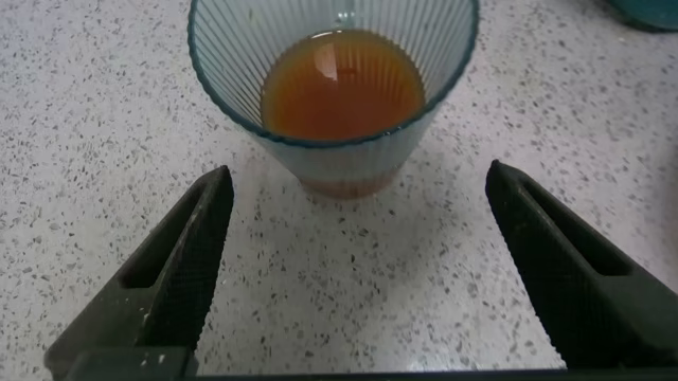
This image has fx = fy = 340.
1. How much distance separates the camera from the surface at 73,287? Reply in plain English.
The camera is separated from the surface at 73,287 by 19.6 cm.
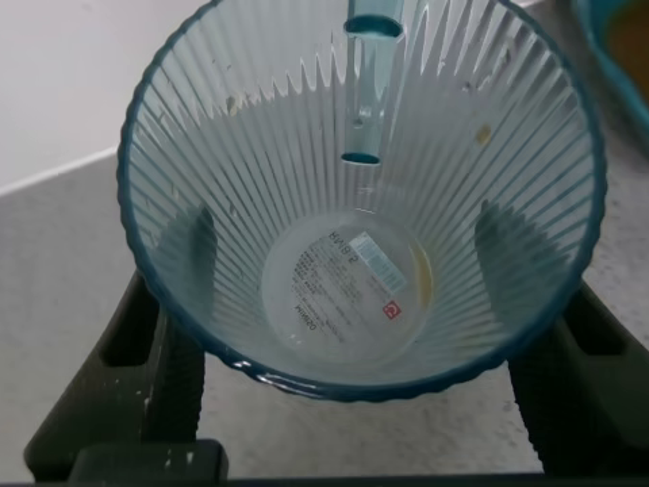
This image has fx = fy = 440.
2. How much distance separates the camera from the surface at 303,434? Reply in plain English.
The camera is separated from the surface at 303,434 by 30.9 cm.
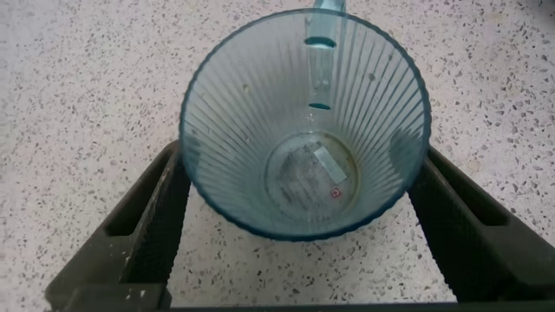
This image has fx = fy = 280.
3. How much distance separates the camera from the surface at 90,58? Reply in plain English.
The camera is separated from the surface at 90,58 by 26.4 cm.
